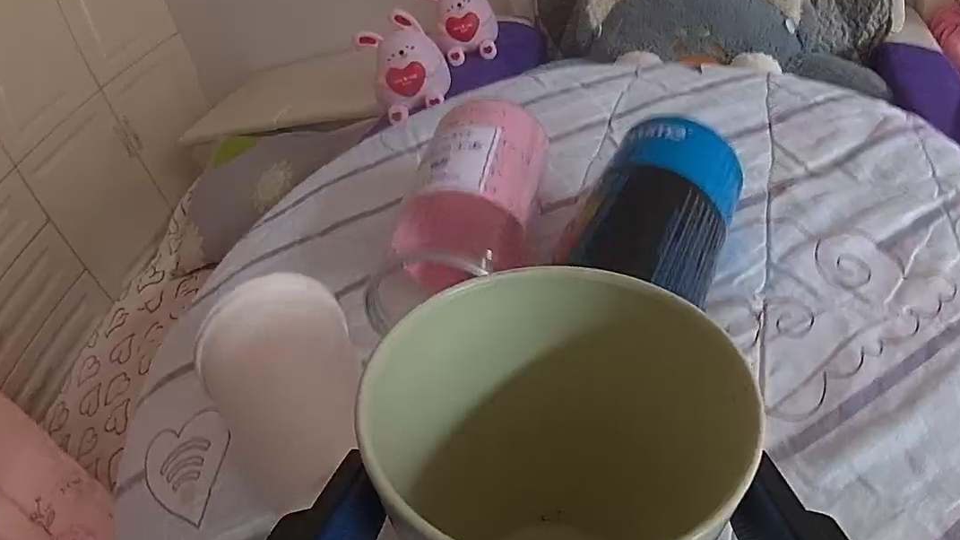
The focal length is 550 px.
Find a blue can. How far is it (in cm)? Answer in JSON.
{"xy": [656, 218], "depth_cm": 20.1}
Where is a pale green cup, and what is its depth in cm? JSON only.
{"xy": [562, 429], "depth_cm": 14.3}
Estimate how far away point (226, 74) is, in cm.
157.1
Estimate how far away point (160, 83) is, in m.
1.448
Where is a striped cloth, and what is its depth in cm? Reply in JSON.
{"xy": [925, 344], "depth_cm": 20.2}
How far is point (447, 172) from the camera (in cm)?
23.5
